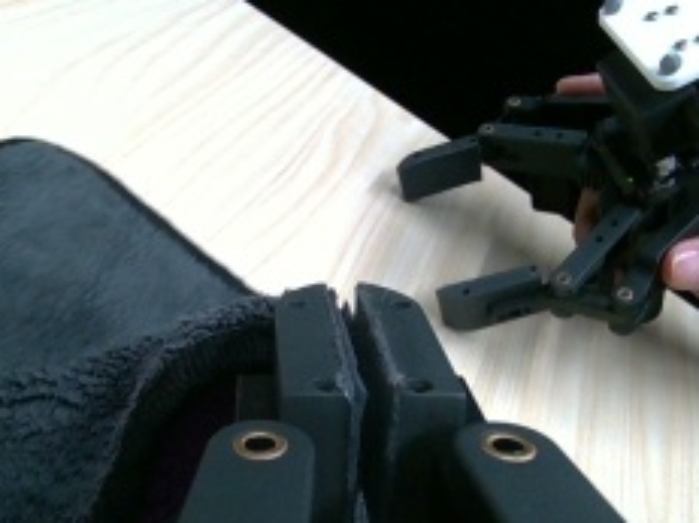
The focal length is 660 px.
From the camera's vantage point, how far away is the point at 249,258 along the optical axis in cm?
25.2

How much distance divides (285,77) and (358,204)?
9.8 cm

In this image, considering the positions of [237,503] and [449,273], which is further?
[449,273]

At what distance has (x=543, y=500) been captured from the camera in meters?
0.06

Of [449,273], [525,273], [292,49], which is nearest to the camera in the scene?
[525,273]

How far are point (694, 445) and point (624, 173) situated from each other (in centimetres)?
13.1

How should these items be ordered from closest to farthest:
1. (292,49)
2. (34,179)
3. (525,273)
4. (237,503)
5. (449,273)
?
1. (237,503)
2. (34,179)
3. (525,273)
4. (449,273)
5. (292,49)

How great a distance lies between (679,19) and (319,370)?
0.23 meters

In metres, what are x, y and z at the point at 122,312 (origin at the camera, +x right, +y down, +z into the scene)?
(-0.072, 0.016, 0.201)

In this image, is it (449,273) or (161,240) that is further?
(449,273)

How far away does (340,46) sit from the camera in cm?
53.2

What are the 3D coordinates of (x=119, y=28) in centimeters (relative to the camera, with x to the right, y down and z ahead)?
(-11.4, -11.4, 31.9)

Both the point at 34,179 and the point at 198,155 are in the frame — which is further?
the point at 198,155

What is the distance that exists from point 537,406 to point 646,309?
0.184 feet

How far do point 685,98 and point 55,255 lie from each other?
23.1 centimetres

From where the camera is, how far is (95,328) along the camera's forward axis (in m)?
0.19

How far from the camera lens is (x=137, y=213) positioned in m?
0.23

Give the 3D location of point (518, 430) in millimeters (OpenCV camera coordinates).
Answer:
(19, 19, 75)

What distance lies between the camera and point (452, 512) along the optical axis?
7.2 centimetres

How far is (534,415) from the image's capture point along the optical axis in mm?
270

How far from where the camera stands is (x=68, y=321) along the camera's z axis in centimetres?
18.9

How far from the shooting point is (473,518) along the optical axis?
0.07 meters

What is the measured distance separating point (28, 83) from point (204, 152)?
76 millimetres
